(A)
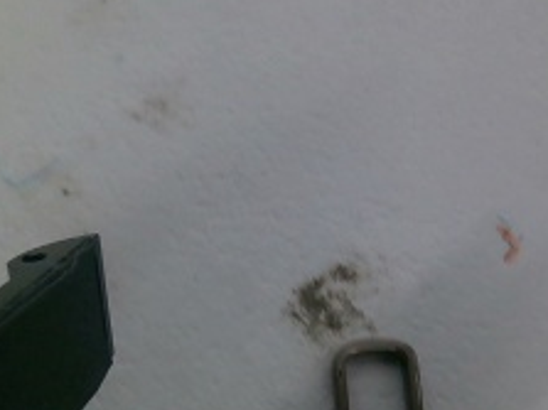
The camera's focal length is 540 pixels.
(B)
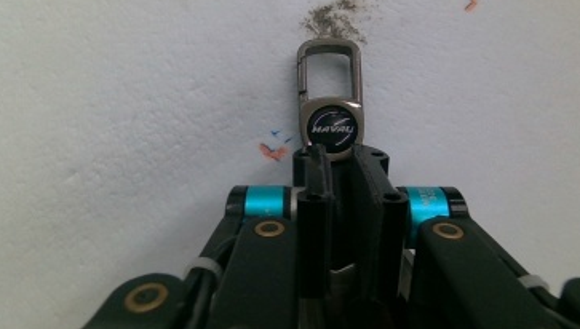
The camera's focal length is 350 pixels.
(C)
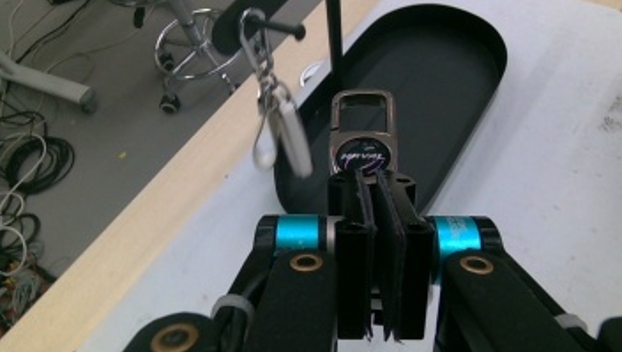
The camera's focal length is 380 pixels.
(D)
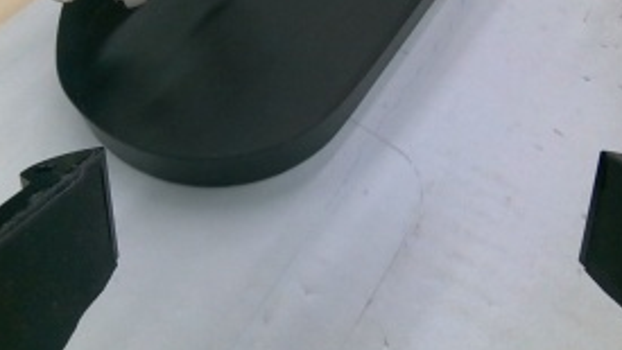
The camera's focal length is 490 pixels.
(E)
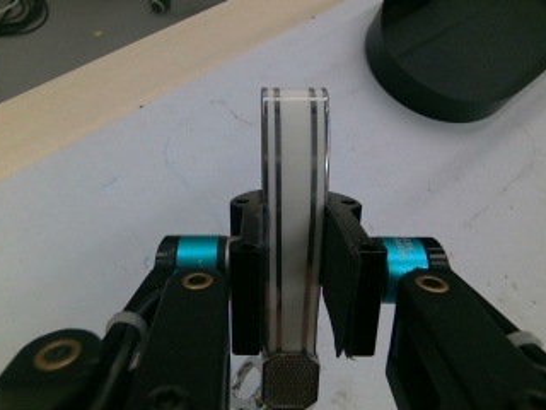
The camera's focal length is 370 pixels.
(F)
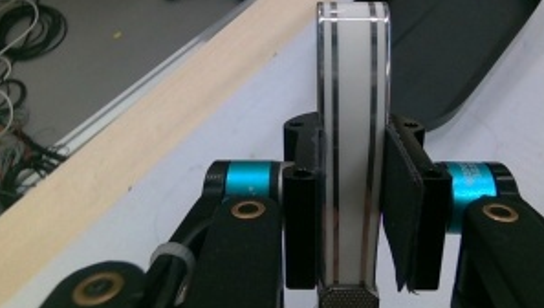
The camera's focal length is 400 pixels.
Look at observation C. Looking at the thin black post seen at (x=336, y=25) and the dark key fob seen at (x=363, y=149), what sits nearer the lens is the dark key fob.
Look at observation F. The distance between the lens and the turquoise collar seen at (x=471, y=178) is 7.8cm.
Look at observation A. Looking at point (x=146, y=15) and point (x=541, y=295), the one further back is point (x=146, y=15).
